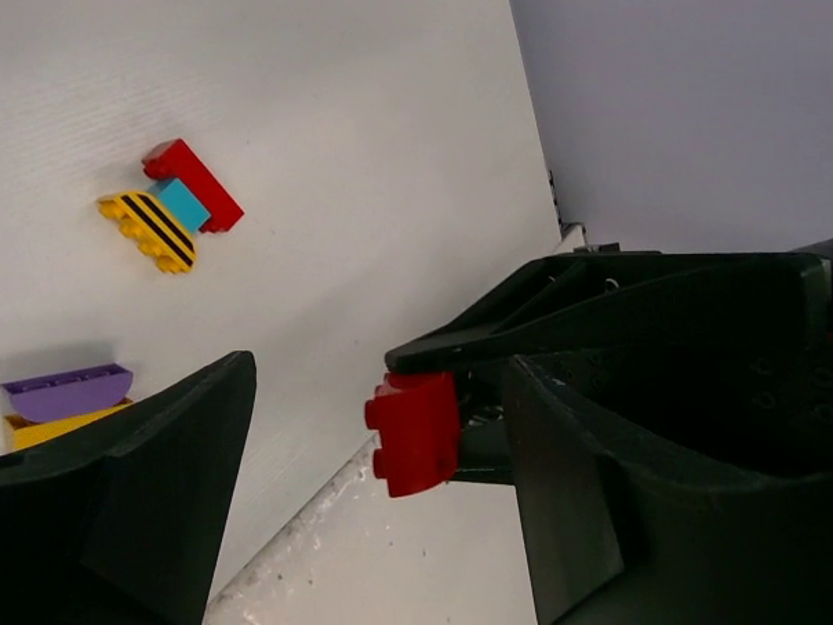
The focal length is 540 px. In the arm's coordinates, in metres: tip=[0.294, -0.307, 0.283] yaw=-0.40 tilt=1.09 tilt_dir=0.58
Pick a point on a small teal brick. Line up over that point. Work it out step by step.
Small teal brick: at (171, 191)
Where the gripper would land: (77, 311)
Gap right in the picture ≈ 0.044 m
Gap up in the picture ≈ 0.073 m
Picture right, in the arm's axes = (cos(yaw), sin(yaw)) = (cos(-0.40), sin(-0.40)) = (0.921, -0.389)
Picture up, in the arm's axes = (-sin(yaw), cos(yaw)) = (0.389, 0.921)
Move = gap right × picture right + gap up × picture up = 0.044 × (0.921, -0.389) + 0.073 × (0.389, 0.921) = (0.069, 0.050) m
Goal = tip + move = (0.294, -0.307) + (0.069, 0.050) = (0.363, -0.257) m
Distance to move = √(0.069² + 0.050²) = 0.085 m
Already lined up (within 0.02 m)? 0.085 ≥ 0.02, so no
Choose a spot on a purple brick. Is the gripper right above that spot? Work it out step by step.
Purple brick: at (48, 398)
Where the gripper would land: (77, 311)
Gap right in the picture ≈ -0.023 m
Gap up in the picture ≈ -0.045 m
Picture right, in the arm's axes = (cos(yaw), sin(yaw)) = (cos(-0.40), sin(-0.40)) = (0.921, -0.389)
Picture up, in the arm's axes = (-sin(yaw), cos(yaw)) = (0.389, 0.921)
Move = gap right × picture right + gap up × picture up = -0.023 × (0.921, -0.389) + (-0.045) × (0.389, 0.921) = (-0.039, -0.032) m
Goal = tip + move = (0.294, -0.307) + (-0.039, -0.032) = (0.255, -0.339) m
Distance to move = √((-0.039)² + (-0.032)²) = 0.050 m
Lined up (within 0.02 m)? 0.050 ≥ 0.02, so no
